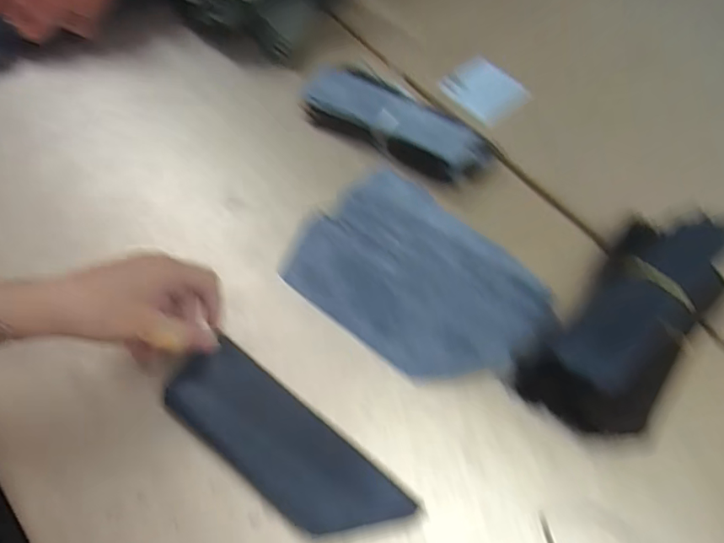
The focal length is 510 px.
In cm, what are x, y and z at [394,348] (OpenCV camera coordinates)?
(2.8, 6.5, 43.0)

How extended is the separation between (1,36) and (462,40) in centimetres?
59.7

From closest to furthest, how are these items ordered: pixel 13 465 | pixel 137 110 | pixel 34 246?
pixel 13 465 → pixel 34 246 → pixel 137 110

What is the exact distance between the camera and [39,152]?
1.678 feet

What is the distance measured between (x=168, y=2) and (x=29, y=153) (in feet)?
0.737

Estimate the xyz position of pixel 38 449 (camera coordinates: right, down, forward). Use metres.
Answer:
(-0.242, 0.133, 0.381)

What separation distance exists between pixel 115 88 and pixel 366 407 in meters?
0.445

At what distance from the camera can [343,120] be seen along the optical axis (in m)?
0.530

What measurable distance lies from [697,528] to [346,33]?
0.584m

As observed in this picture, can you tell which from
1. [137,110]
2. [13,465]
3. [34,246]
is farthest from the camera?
[137,110]

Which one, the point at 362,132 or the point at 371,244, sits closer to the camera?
the point at 371,244

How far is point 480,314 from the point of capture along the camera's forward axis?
1.406ft

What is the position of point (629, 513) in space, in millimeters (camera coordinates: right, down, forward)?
(202, 182, 386)

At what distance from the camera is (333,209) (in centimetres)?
46.4

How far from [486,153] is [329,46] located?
0.246 m

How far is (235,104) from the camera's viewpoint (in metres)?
0.582

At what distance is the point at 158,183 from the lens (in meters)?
0.504

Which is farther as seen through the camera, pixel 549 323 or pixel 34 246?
pixel 34 246

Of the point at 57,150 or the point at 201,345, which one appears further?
the point at 57,150

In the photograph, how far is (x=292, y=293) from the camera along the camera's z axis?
0.461 meters

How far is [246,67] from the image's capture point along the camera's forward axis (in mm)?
608

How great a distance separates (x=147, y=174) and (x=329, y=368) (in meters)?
0.270

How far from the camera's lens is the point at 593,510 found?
38.7cm
